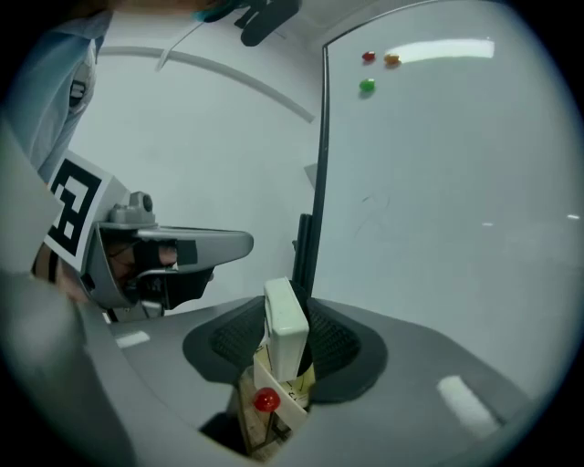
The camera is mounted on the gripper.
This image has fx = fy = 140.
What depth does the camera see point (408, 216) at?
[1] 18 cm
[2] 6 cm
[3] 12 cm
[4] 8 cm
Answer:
3
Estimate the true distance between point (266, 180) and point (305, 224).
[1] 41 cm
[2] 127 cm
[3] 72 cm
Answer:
3
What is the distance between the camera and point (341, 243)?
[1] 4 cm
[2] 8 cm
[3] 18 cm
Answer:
3
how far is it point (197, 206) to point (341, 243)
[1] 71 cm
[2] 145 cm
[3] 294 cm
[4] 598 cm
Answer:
1
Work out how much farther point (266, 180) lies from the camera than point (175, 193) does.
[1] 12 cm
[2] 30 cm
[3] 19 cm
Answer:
2
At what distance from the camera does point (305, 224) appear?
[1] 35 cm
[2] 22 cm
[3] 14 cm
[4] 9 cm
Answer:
2
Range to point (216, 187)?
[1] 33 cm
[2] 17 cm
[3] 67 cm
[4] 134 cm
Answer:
3
